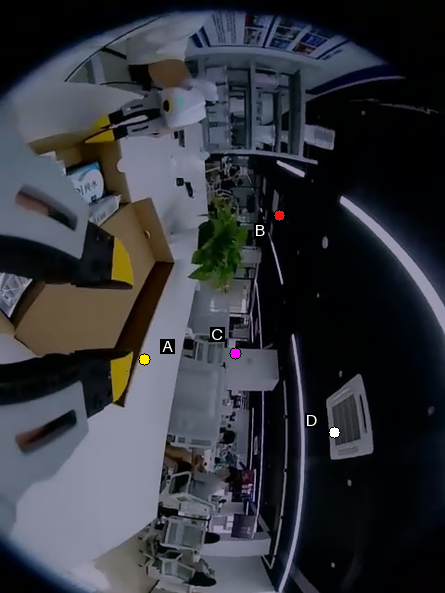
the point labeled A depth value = 0.60 m.
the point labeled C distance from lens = 5.48 m.
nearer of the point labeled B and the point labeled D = The point labeled D.
